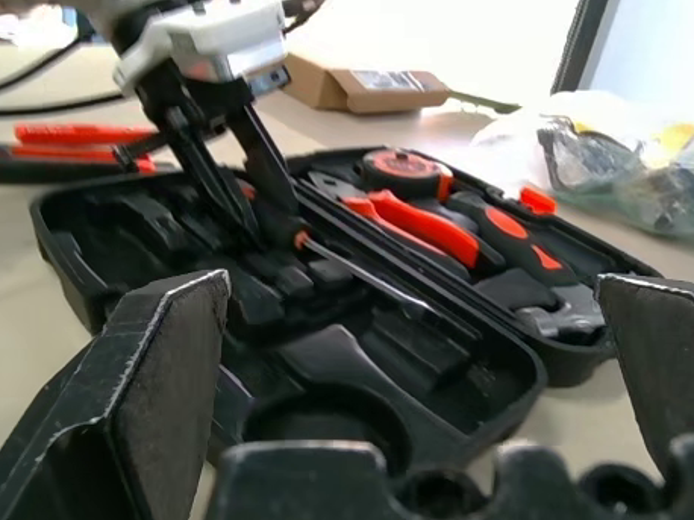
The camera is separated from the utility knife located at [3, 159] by 37.4 cm.
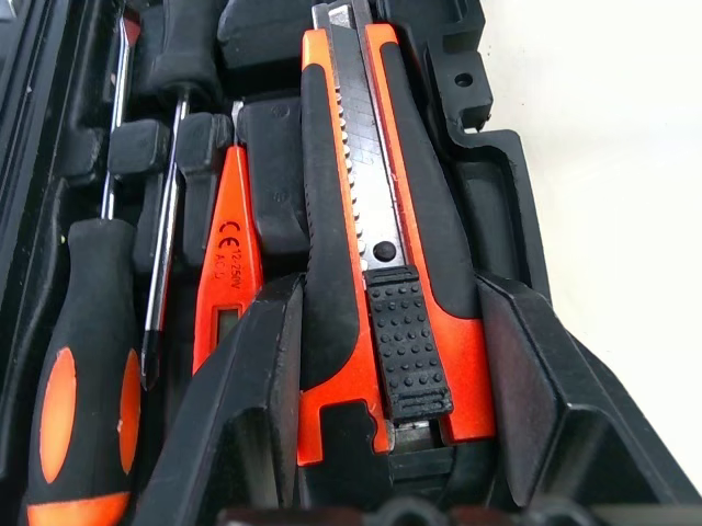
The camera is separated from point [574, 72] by 15.6 cm.
